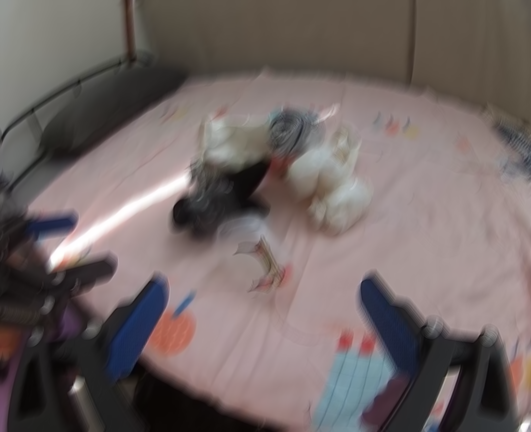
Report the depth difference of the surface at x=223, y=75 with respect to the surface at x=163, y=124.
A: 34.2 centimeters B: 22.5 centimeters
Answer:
A: 34.2 centimeters
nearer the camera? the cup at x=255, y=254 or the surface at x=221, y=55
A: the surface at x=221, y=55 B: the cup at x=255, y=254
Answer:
B: the cup at x=255, y=254
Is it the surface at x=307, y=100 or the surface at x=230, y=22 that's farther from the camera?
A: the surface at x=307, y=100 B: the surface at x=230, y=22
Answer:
B: the surface at x=230, y=22
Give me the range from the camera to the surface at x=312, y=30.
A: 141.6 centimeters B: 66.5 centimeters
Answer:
B: 66.5 centimeters
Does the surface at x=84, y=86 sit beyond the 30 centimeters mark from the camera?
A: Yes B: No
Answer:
A: Yes
